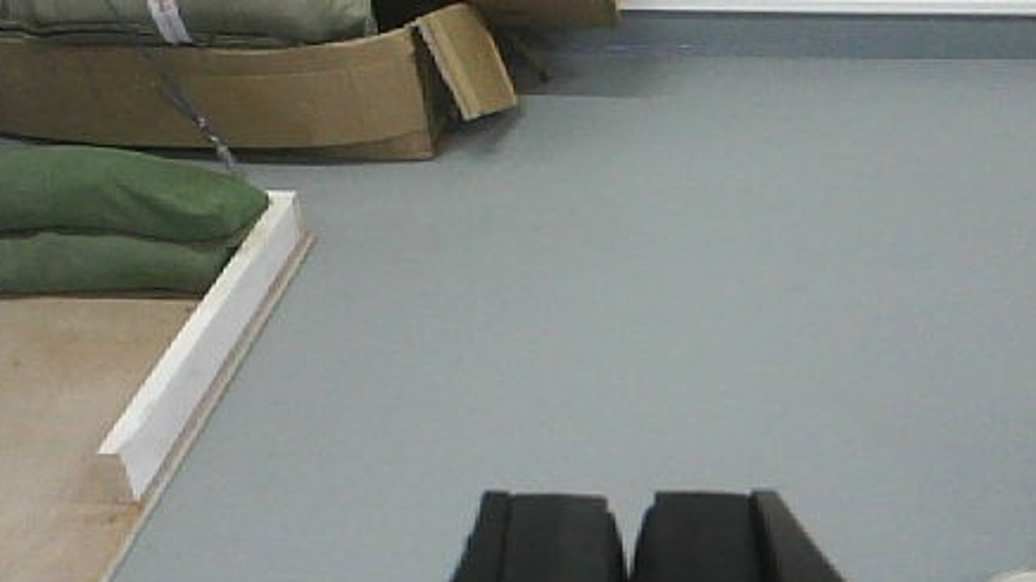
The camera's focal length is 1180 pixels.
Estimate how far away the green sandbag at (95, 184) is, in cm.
182.9
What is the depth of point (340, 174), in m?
2.187
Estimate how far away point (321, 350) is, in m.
1.706
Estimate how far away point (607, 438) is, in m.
1.533
